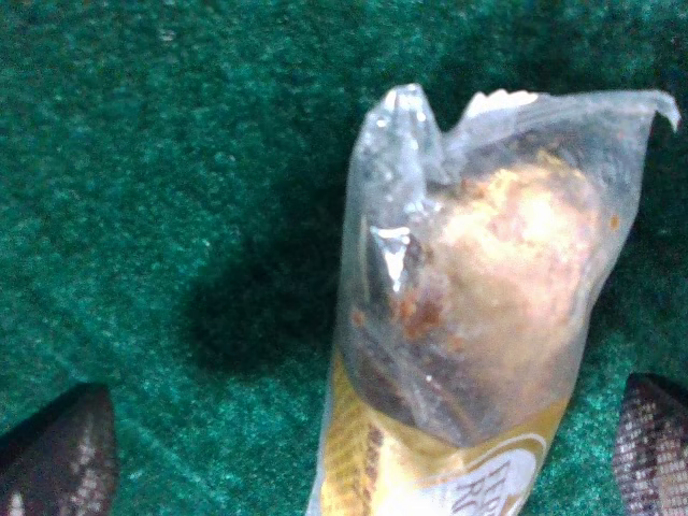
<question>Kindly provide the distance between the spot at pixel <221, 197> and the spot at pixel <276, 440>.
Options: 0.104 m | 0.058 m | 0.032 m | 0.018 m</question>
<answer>0.058 m</answer>
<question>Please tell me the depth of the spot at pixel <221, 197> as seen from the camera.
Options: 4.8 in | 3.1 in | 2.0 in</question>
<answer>4.8 in</answer>
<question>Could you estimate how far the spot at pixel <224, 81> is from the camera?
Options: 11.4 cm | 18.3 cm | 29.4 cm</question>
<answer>11.4 cm</answer>
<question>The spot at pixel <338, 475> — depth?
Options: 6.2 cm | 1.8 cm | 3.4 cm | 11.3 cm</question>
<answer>11.3 cm</answer>
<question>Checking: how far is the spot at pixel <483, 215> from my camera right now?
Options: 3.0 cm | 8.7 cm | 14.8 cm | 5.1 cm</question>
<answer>8.7 cm</answer>
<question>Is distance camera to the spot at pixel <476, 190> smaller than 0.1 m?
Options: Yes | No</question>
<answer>Yes</answer>
